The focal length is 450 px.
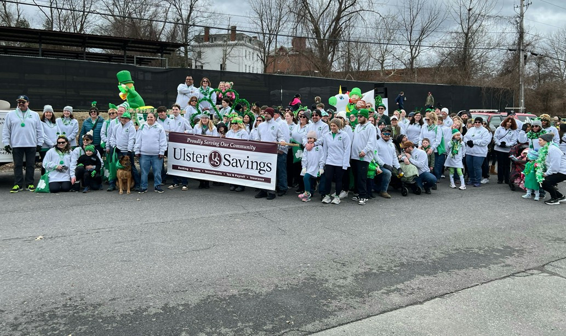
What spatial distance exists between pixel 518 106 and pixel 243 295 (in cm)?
3524

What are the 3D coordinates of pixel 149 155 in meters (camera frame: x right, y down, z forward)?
(-2.93, -0.27, 9.92)

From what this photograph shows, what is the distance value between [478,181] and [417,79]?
106ft

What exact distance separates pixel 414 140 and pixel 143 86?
1052 centimetres

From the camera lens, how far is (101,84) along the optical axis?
16.6 m

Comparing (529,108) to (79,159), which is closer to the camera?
(79,159)

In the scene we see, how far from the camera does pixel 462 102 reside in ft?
91.8

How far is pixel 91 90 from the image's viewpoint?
1644cm

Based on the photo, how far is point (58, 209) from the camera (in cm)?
795

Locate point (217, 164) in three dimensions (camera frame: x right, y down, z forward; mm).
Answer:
(-1492, -68, 10242)

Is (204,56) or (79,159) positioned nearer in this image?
(79,159)

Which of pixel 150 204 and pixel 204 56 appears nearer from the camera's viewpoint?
pixel 150 204

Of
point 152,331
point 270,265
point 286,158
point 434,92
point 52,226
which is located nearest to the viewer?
point 152,331

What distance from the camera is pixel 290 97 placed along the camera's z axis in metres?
21.2

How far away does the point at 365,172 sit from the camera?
930cm

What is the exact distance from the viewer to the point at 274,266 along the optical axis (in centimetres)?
533

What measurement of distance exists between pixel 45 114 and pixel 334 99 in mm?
8084

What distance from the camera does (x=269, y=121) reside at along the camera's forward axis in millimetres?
9992

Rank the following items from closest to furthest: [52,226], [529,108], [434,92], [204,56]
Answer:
[52,226], [434,92], [529,108], [204,56]

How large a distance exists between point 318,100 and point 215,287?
40.4 ft

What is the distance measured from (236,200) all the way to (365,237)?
10.8 ft

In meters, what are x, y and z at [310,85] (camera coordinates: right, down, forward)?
(1.35, -4.01, 21.81)

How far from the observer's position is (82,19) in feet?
120
